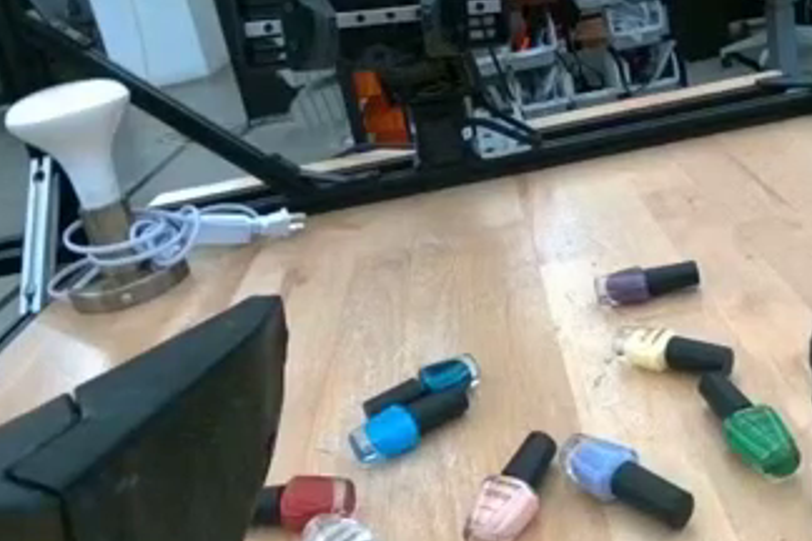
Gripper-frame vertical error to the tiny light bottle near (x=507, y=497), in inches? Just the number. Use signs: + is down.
7
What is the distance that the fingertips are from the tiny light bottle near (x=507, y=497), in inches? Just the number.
10
